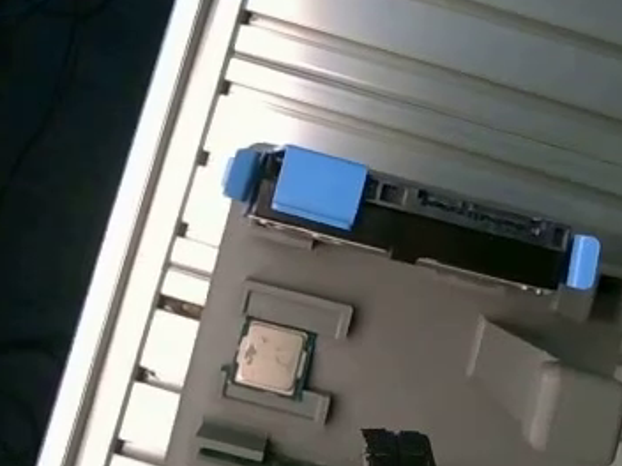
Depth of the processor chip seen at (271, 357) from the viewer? 35.4 cm
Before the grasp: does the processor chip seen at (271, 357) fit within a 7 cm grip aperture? yes
